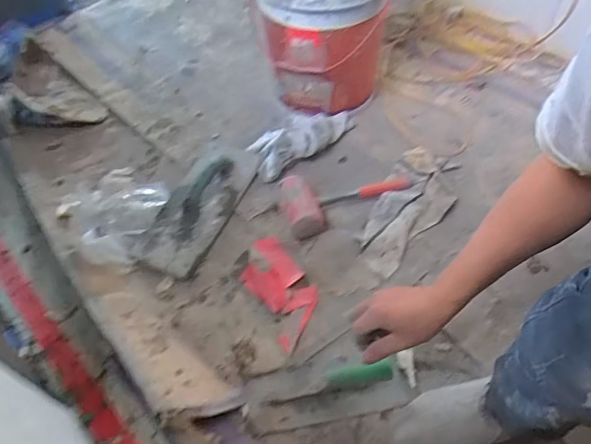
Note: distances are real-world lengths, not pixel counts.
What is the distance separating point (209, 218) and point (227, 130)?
29.1 cm

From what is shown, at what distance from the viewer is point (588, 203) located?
1.879 ft

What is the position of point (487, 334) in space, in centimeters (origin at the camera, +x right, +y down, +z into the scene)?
(33.9, 19.8, 83.7)

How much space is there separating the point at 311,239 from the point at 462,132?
50.9 cm

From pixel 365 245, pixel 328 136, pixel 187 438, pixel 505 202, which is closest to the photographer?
pixel 505 202

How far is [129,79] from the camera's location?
1319mm

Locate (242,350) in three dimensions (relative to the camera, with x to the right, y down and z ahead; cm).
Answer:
(-9.2, 22.2, 82.2)

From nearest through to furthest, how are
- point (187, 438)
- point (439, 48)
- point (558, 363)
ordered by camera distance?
1. point (558, 363)
2. point (187, 438)
3. point (439, 48)

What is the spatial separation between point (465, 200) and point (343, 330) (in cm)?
40.8

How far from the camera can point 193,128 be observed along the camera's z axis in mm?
1192

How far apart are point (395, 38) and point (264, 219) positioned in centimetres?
77.4

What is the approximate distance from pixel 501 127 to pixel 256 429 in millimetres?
911

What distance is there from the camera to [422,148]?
3.590ft

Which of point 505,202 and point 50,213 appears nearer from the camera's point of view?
point 505,202

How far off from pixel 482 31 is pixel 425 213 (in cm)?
80.0

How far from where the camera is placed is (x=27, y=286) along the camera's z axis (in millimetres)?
939

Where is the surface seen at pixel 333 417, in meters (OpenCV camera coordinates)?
(0.061, 0.311, 0.754)

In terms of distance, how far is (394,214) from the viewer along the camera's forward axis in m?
0.982

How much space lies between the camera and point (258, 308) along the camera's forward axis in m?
0.873

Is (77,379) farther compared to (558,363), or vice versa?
(77,379)

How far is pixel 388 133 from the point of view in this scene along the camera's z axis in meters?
1.169

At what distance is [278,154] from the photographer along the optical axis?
3.479 ft

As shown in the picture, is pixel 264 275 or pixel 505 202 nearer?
pixel 505 202
